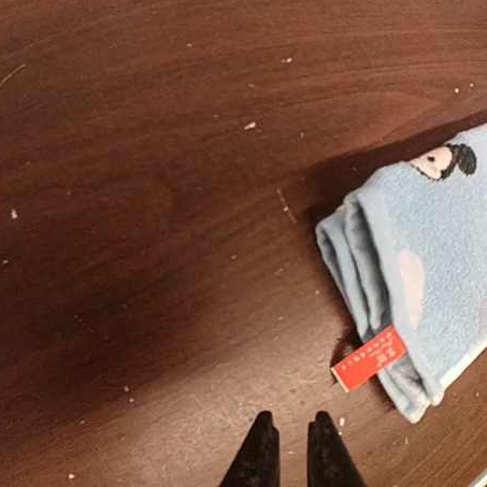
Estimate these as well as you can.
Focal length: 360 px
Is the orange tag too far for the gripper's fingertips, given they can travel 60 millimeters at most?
yes
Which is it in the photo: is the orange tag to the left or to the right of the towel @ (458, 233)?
left
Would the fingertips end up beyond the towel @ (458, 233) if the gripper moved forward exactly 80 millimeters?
no
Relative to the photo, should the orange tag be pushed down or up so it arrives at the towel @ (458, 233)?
up
